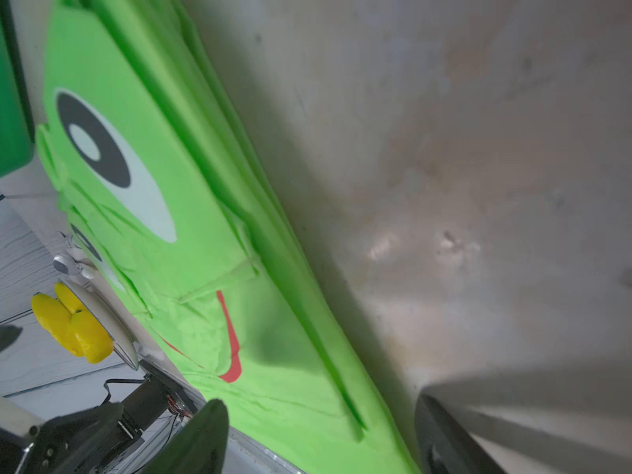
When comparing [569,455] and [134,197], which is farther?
[134,197]

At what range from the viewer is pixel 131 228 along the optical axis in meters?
0.120

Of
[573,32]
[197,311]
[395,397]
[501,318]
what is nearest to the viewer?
[573,32]

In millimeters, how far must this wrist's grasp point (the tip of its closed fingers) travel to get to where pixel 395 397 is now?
29

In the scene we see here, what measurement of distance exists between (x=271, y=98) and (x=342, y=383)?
88mm

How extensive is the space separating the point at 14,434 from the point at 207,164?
0.978 feet

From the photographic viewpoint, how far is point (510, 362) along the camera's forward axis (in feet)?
0.210

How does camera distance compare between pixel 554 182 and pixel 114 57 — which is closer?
pixel 554 182

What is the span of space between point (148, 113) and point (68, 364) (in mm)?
795

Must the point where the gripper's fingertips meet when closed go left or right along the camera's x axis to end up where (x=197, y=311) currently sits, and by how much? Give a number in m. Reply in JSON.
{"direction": "left", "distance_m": 0.059}

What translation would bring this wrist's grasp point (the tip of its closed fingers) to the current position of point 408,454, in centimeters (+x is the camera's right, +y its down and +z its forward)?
(3.3, 2.5, 0.7)

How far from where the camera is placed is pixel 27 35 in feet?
0.430

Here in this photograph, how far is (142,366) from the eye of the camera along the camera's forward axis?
0.492 m

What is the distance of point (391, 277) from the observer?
74mm

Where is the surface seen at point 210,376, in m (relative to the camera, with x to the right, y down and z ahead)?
(-0.071, 0.089, 0.178)

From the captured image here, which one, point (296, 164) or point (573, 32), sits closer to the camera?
point (573, 32)

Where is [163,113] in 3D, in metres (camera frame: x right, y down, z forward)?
(-0.038, -0.029, 0.069)

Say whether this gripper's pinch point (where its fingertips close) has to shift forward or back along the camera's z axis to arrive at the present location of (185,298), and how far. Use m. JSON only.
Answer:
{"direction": "forward", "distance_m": 0.032}

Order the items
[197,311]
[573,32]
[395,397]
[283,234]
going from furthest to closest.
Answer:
[197,311]
[395,397]
[283,234]
[573,32]

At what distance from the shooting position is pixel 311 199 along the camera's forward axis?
77 mm

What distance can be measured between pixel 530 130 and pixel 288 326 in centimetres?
7.9

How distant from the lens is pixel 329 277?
9.0 cm

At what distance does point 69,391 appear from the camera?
60.6cm

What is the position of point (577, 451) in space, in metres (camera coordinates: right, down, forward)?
(0.068, 0.052, 0.064)

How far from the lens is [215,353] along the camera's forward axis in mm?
140

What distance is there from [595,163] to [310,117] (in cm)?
5.3

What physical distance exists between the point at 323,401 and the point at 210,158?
0.295 ft
